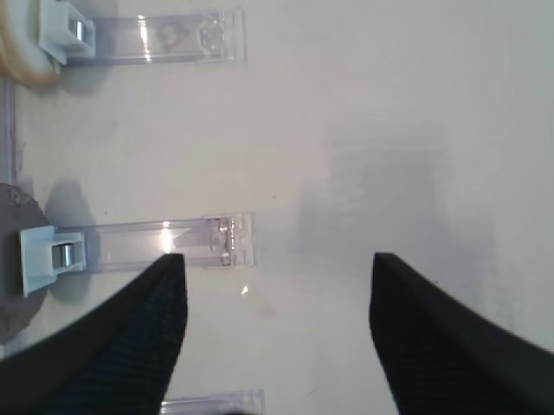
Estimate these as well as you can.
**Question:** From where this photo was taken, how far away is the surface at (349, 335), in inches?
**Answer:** about 12.0 in

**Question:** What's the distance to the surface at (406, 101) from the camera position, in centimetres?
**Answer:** about 30.9 cm

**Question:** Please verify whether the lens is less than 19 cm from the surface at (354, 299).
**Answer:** no

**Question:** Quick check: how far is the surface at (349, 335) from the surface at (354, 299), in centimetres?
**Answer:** about 2.6 cm

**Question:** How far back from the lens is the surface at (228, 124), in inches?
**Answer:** about 12.0 in

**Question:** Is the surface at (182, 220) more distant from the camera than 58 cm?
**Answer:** no

